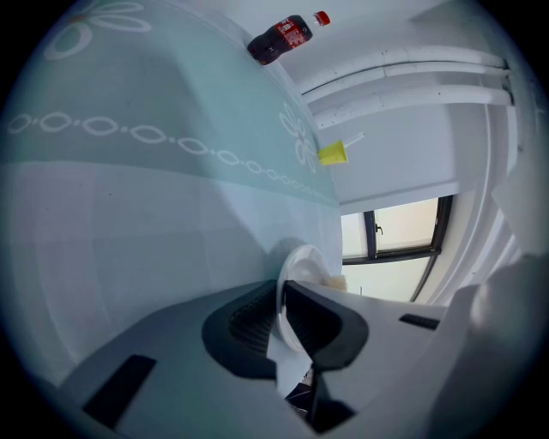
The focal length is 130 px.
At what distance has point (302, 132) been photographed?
0.26m

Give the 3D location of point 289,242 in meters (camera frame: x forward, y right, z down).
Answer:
(0.141, 0.015, 0.025)

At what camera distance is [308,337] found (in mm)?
73

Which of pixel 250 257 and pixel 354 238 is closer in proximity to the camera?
pixel 250 257

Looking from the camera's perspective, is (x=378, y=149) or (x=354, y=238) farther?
(x=354, y=238)

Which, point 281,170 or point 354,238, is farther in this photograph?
point 354,238

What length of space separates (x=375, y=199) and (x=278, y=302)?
95.4 centimetres

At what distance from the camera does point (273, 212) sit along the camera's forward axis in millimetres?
124

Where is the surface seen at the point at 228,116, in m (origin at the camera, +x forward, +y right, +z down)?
(0.090, -0.040, -0.089)

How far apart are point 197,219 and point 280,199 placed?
91 millimetres

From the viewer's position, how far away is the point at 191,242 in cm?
6.1

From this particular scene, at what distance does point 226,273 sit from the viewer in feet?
0.24

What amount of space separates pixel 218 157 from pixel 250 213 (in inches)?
1.84

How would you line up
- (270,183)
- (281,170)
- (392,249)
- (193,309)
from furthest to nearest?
(392,249)
(281,170)
(270,183)
(193,309)

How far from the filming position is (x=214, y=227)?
73mm

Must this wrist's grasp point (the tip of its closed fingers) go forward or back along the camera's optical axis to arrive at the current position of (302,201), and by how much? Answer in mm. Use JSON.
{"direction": "forward", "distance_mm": 76}

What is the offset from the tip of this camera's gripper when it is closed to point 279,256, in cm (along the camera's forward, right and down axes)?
(1.6, -0.4, -1.7)

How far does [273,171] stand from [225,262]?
0.334 ft

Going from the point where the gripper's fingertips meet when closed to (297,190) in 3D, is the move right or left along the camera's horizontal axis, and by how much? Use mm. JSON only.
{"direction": "right", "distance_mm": 23}

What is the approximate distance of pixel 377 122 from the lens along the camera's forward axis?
48.2cm

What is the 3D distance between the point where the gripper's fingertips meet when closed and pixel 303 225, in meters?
0.09

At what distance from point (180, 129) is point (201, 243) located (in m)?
0.07

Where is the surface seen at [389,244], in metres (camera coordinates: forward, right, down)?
(1.213, 1.321, 0.292)

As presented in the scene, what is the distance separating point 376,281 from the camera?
1.58m

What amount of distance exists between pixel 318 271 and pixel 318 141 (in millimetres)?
426

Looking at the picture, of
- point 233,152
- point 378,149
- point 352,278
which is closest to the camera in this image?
point 233,152

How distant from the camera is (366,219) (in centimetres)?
112.4
